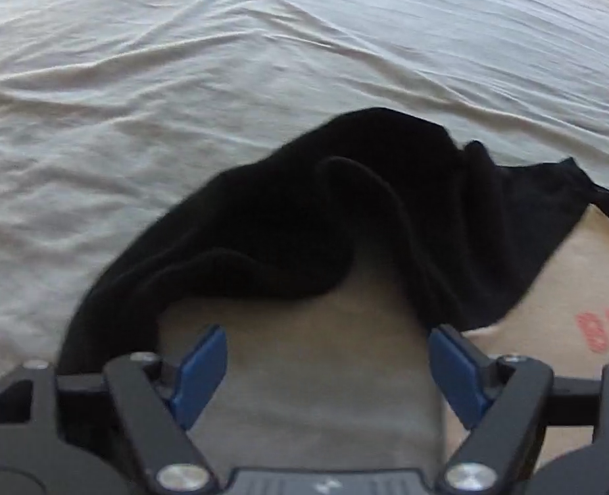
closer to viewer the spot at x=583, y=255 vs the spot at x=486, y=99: The spot at x=583, y=255.
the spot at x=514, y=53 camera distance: 52.8 centimeters.
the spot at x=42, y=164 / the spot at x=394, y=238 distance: 21.5 centimeters.
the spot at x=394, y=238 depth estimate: 24.5 centimeters.
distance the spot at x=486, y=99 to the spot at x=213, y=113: 24.9 centimeters.
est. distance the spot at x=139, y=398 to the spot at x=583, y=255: 29.4 centimeters.
